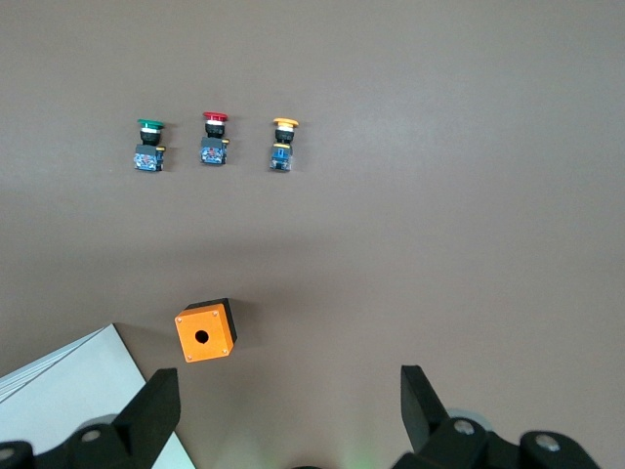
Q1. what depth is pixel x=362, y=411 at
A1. 683 mm

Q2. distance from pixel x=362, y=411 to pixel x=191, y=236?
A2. 436 mm

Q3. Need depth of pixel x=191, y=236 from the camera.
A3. 640 mm

